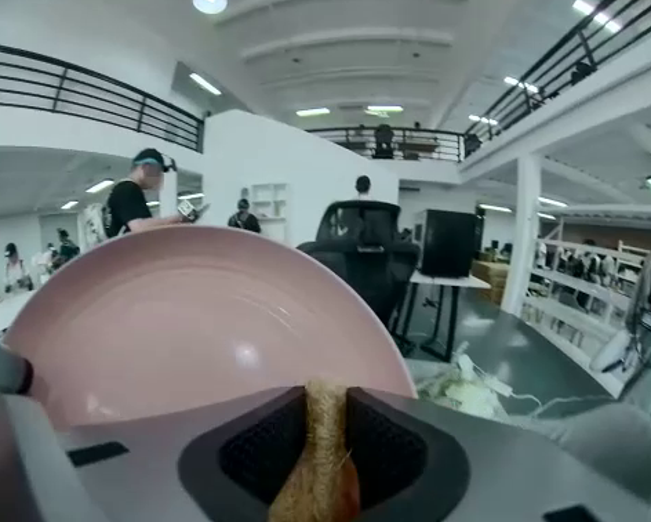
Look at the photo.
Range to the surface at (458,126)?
The picture puts the surface at (458,126) at a depth of 4.48 m.
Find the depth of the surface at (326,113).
The picture puts the surface at (326,113) at a depth of 5.46 m.
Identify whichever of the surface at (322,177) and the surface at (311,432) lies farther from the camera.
Between the surface at (322,177) and the surface at (311,432), the more distant from the lens is the surface at (322,177).
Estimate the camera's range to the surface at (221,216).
Along the camera's viewing axis, the surface at (221,216) is 3.79 m out.
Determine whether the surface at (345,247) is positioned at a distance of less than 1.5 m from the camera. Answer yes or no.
yes
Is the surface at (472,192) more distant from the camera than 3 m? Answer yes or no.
yes
